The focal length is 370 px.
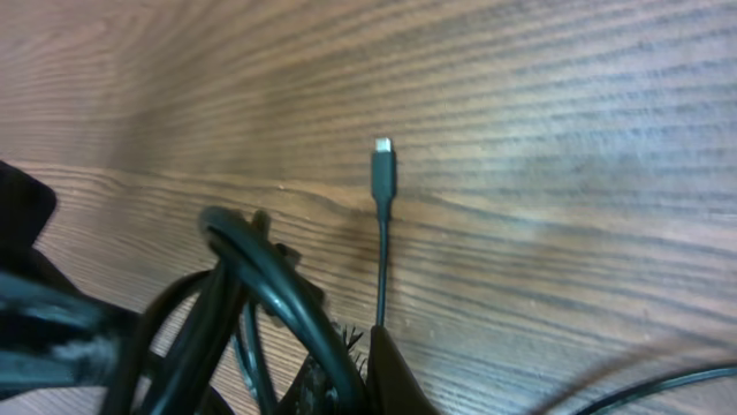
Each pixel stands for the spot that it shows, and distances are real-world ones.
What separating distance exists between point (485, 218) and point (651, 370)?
8.3 centimetres

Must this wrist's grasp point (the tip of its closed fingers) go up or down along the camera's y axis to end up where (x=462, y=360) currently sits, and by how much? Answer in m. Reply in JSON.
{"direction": "down", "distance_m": 0.037}

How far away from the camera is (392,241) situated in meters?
0.188

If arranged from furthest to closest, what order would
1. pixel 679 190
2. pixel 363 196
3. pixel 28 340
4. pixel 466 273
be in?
pixel 363 196
pixel 466 273
pixel 679 190
pixel 28 340

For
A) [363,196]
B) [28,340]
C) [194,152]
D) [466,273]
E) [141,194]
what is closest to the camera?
[28,340]

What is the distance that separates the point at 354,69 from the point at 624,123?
0.414 ft

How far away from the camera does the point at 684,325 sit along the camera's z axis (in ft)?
0.443

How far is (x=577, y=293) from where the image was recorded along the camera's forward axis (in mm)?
151

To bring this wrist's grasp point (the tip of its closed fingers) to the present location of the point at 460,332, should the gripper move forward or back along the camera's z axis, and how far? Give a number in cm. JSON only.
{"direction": "forward", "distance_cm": 7.8}

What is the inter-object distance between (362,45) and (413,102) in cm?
4.4

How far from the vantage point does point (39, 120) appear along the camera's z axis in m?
0.359

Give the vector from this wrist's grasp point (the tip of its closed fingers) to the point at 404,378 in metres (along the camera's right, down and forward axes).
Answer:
(0.007, -0.004, -0.029)

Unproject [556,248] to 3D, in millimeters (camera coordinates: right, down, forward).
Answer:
(79, 18, 154)

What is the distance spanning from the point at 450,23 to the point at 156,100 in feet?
0.724

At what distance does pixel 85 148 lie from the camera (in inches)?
12.63

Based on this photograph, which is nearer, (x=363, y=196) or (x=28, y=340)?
(x=28, y=340)

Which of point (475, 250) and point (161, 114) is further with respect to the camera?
point (161, 114)

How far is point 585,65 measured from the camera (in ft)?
0.490

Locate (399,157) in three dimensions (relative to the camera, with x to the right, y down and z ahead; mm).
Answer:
(17, -24, 187)

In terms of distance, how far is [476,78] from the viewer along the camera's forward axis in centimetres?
16.9

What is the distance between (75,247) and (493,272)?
0.354 meters

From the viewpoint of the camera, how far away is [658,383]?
13.9 centimetres

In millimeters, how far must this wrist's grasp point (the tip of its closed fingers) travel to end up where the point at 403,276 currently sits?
93

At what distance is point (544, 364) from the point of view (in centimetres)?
15.6

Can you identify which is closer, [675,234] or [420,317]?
[675,234]

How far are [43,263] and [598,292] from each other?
19.1cm

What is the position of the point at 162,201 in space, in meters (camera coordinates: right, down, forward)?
(-0.148, -0.003, 0.271)
